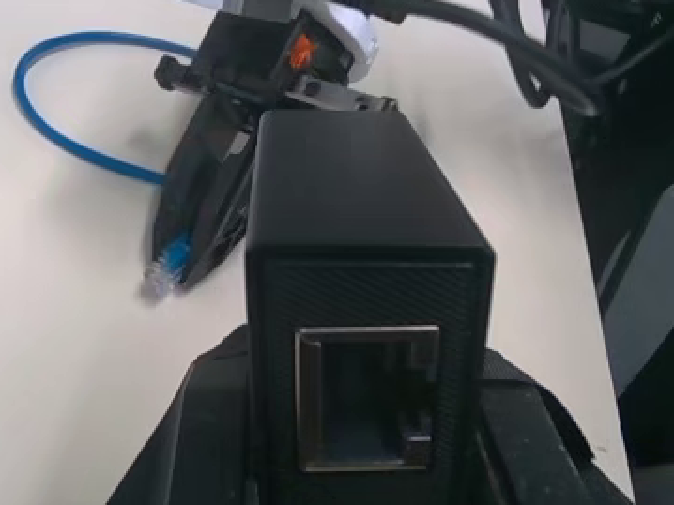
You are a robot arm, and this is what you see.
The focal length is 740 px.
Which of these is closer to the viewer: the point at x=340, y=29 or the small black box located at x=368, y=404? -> The small black box located at x=368, y=404, by the look of it.
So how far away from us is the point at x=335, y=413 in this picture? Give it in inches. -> That's 2.5 inches.
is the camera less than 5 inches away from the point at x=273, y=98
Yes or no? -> no
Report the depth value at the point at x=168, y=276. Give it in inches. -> I'd estimate 10.3 inches.
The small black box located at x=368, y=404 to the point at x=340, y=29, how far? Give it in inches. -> Looks like 8.7 inches.
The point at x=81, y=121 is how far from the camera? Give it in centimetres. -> Looks like 32.1 centimetres.
